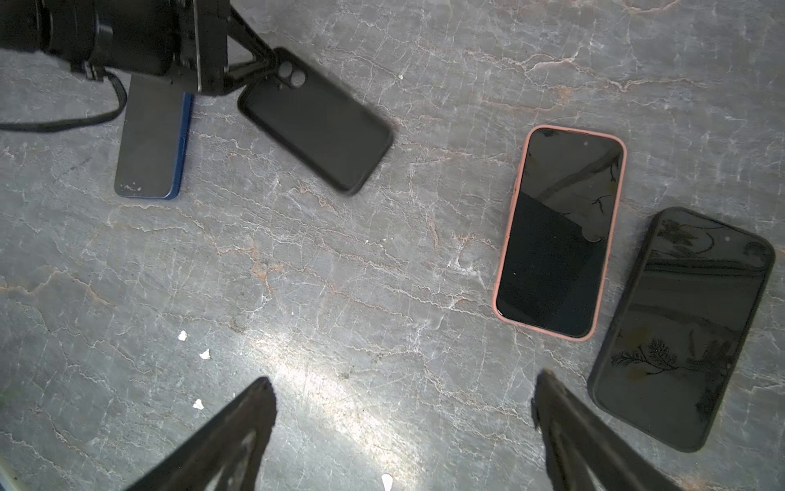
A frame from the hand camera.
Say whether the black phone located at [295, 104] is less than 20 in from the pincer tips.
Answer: Yep.
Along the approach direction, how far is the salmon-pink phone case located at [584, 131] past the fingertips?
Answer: That'd be 16.7 cm.
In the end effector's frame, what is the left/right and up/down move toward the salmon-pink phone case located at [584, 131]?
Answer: Move 14.6 cm right and 5.7 cm up.
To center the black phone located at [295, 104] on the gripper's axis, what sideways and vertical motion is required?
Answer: Shift 10.0 cm left and 7.3 cm up.
